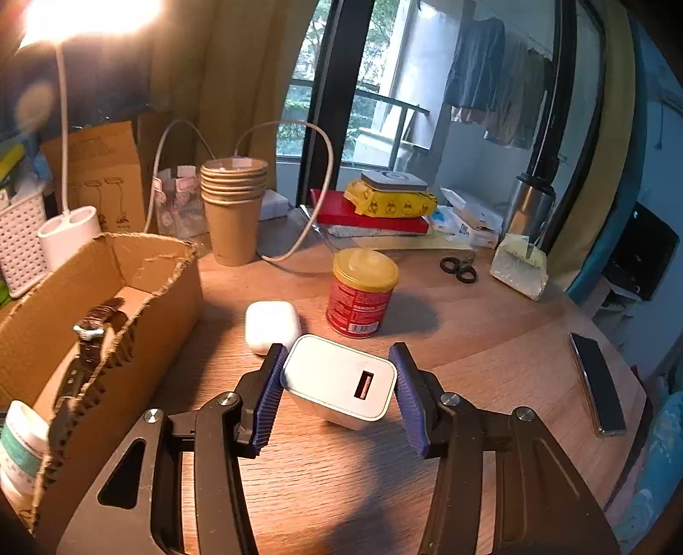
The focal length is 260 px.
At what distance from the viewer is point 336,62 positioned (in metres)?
0.372

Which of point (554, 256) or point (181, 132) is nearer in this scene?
point (181, 132)

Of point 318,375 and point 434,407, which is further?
point 318,375

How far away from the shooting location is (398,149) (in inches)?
80.22

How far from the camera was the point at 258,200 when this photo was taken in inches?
10.04

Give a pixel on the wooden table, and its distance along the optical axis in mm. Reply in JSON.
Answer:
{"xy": [491, 325], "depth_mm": 270}

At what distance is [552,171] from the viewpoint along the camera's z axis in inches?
26.41

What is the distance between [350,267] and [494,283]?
0.263m

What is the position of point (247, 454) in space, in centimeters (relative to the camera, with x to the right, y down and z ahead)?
(-2.7, 5.2, 6.2)

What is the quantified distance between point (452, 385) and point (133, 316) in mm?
240

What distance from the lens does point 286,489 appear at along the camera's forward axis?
117 mm

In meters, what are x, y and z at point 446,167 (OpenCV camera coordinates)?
(0.948, -0.982, 2.018)

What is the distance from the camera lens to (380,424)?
165 millimetres

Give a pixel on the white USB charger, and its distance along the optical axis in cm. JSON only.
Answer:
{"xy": [340, 380], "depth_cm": 10.2}

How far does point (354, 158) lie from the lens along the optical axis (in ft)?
7.519

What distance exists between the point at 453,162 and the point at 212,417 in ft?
8.014

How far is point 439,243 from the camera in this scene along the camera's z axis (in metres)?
0.399

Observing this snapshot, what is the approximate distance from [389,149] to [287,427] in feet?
7.669

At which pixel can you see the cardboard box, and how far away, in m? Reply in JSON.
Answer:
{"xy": [171, 290], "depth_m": 0.152}

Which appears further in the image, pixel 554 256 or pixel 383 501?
pixel 554 256

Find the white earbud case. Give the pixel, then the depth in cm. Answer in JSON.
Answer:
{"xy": [273, 325], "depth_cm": 20.2}
